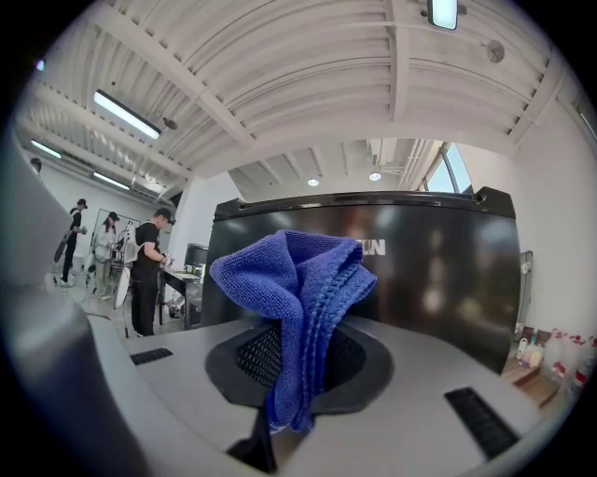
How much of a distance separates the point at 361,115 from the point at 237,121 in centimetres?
154.9

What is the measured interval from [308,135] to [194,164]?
2413 mm

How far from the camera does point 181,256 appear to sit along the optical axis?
2.249 metres

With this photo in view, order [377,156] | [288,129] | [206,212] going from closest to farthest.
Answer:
[288,129], [206,212], [377,156]

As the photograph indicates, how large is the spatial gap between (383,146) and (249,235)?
5929mm

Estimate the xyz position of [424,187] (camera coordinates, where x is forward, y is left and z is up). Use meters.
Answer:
(4.292, -4.840, 2.105)

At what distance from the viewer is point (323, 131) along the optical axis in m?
1.390

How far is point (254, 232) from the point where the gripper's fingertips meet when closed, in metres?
0.090

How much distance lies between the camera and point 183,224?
224.8 centimetres

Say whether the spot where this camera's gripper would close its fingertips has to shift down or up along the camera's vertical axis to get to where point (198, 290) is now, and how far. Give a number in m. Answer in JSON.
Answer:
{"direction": "down", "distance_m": 0.478}

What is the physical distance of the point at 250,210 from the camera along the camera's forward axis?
163 mm

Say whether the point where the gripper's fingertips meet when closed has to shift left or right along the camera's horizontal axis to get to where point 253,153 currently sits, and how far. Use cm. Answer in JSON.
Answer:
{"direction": "left", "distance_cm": 69.8}

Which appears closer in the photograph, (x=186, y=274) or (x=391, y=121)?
(x=391, y=121)

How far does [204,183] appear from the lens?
2570 mm

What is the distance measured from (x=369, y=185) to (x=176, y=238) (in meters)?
6.979

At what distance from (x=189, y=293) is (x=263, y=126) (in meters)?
2.241

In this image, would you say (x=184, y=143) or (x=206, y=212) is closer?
(x=184, y=143)

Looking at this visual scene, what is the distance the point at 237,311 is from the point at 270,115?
2.111 m

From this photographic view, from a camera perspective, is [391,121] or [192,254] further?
[192,254]

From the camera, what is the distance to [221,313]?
0.487 ft

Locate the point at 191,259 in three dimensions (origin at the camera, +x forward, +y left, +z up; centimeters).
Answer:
(243.9, 225.0, -37.7)

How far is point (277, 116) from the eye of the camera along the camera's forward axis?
4.674 feet

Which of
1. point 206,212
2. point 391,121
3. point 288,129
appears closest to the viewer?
point 391,121

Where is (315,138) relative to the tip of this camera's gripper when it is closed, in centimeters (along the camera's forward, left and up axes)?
(137.2, -17.6, 130.0)

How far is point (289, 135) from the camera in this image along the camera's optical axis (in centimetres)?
154.4

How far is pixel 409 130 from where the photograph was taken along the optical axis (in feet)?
3.569

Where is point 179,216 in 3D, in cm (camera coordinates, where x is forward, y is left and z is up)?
(225.4, 242.1, 48.6)
